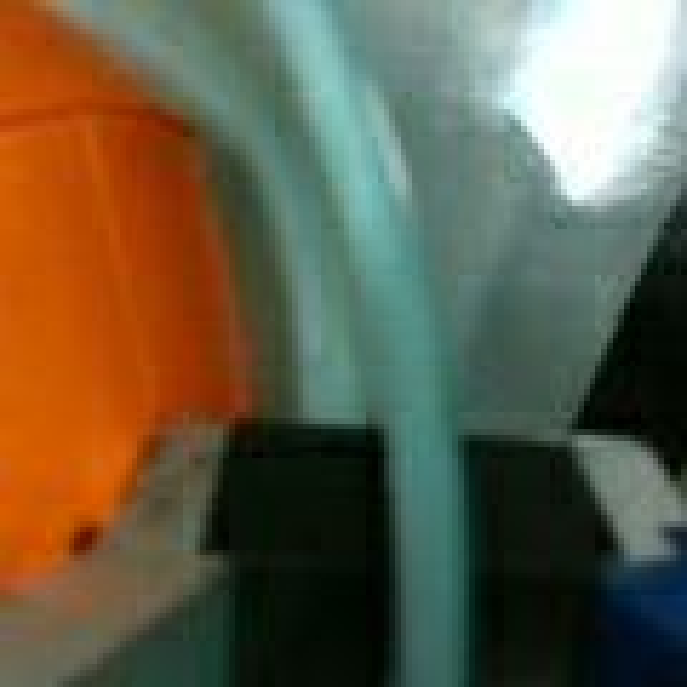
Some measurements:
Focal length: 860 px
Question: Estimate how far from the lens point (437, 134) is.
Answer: Around 0.16 meters.

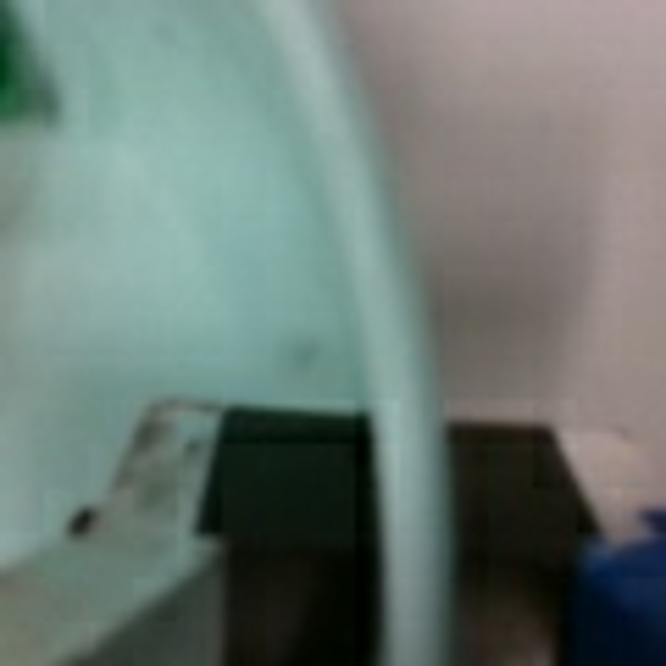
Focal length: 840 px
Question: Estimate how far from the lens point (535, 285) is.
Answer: Around 0.15 meters.

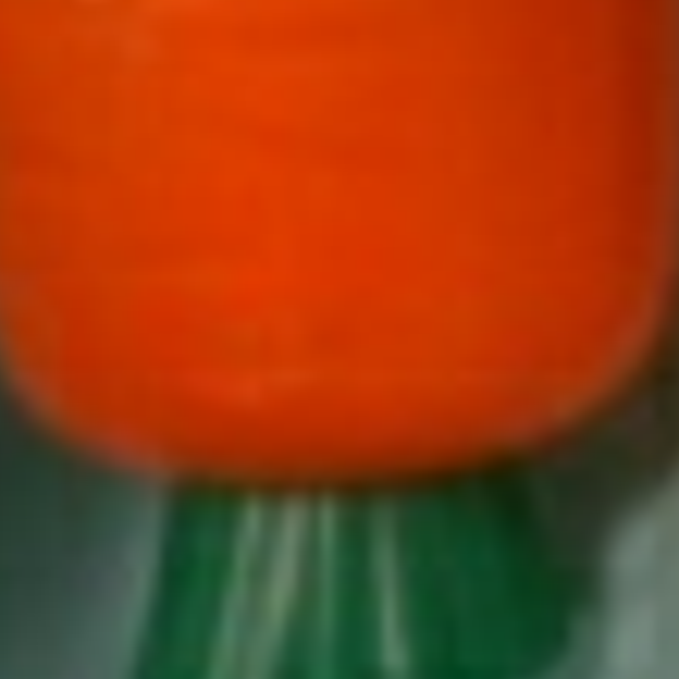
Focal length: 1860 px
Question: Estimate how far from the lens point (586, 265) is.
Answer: Around 0.08 meters.

